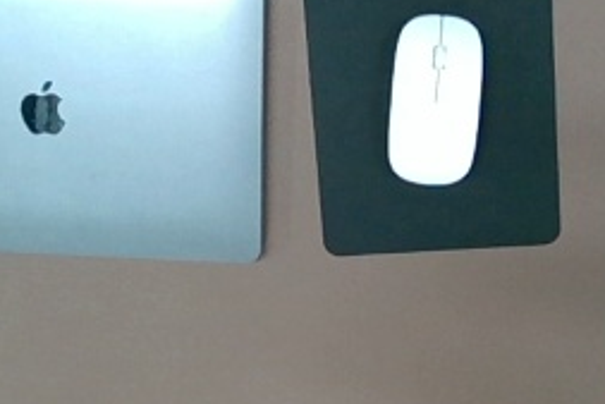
> To slide the mouse toward the centre of the photo, which side of it should you push on, left or right? Return JSON.
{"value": "right"}
> Pulling the silver laptop toward the side edge of the photo it's farthest from: left or right? Return JSON.
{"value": "right"}
> Would the gripper need to open less wide for the mouse than for the silver laptop? Return JSON.
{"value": "yes"}
> Horizontally in the camera view, the space between the mouse and the silver laptop lies on which side of the silver laptop, left or right? Return JSON.
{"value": "right"}
> If only a small patch of counter is free, is the silver laptop the better one to put there rather than the mouse? Return JSON.
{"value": "no"}
